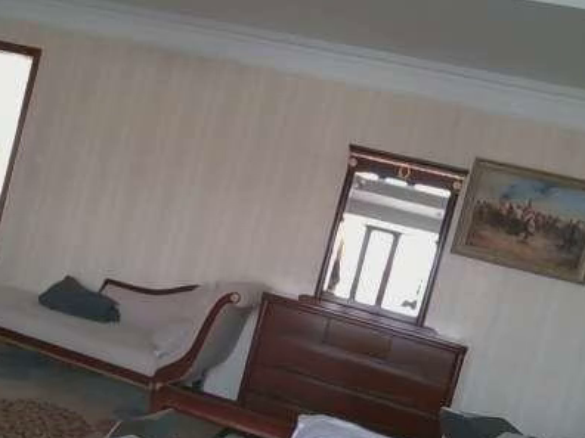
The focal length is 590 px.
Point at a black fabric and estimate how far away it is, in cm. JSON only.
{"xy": [70, 298], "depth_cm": 363.6}
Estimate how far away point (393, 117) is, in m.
3.623
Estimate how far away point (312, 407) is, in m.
3.253
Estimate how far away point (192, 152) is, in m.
3.867
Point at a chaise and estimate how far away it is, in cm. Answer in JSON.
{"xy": [175, 332], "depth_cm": 322.0}
